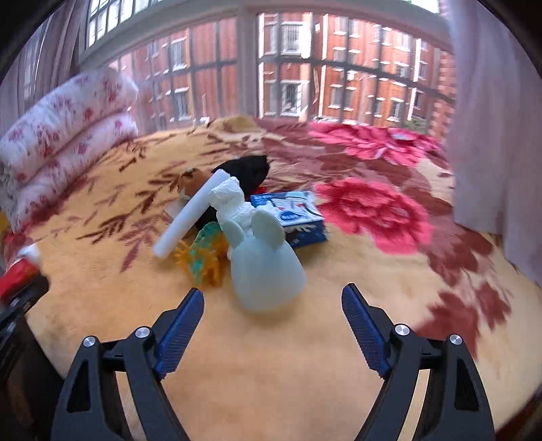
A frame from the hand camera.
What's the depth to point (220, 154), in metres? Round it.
The depth is 0.41 metres.
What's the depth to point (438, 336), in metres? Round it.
The depth is 0.13 metres.
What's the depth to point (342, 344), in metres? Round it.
The depth is 0.14 metres.
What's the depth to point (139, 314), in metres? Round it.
The depth is 0.15 metres.
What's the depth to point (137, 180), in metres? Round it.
The depth is 0.34 metres.
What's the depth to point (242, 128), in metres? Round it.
The depth is 0.51 metres.
